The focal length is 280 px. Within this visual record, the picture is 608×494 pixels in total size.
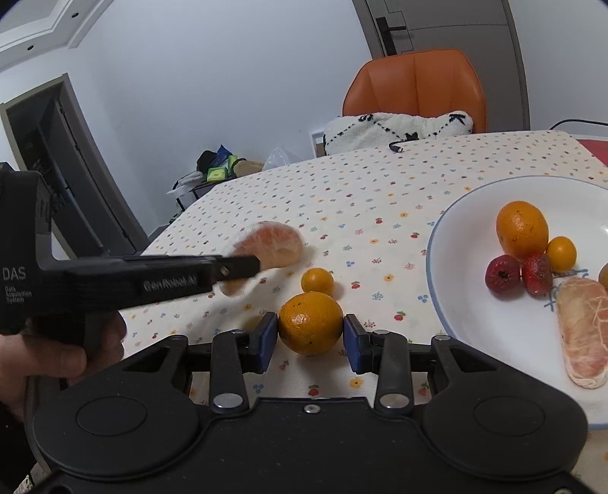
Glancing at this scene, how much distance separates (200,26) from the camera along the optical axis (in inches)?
51.86

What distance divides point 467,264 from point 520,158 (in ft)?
0.810

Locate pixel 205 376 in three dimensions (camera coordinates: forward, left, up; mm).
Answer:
(171, 73, -86)

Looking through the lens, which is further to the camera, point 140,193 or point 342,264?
point 140,193

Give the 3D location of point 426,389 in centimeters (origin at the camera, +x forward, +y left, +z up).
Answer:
(12.4, -5.8, -7.0)

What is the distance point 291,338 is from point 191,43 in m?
2.081

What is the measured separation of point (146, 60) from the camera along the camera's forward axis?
150.9cm

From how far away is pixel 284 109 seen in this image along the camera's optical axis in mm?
1616

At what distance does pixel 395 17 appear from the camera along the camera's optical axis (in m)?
1.087

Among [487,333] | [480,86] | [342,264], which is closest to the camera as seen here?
[487,333]

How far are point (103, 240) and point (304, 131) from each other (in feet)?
8.822

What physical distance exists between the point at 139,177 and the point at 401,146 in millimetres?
2590

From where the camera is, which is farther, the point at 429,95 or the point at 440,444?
the point at 429,95

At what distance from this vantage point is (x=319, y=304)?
0.140 meters

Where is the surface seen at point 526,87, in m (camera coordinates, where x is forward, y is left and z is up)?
(1.063, -1.217, 0.932)

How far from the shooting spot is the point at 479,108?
0.581 m

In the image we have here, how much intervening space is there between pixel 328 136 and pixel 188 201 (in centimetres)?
158.0

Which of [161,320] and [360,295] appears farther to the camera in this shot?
[161,320]

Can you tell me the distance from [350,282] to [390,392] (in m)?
0.161

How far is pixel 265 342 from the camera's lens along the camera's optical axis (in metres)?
0.106

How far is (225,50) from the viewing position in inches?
55.82

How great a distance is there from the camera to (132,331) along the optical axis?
0.848ft

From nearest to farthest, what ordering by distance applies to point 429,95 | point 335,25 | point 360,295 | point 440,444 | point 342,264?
point 440,444 → point 360,295 → point 342,264 → point 429,95 → point 335,25
